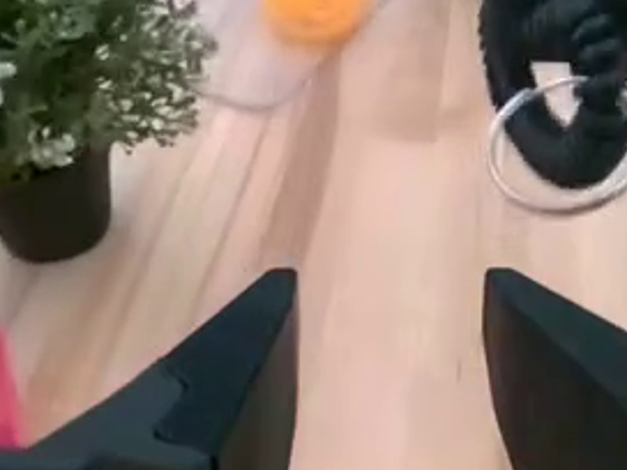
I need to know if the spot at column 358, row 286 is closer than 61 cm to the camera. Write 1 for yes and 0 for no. 1
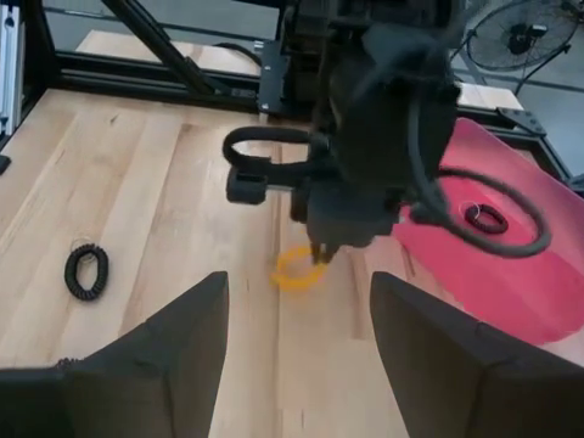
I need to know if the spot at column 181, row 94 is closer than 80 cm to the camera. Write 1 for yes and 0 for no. 1
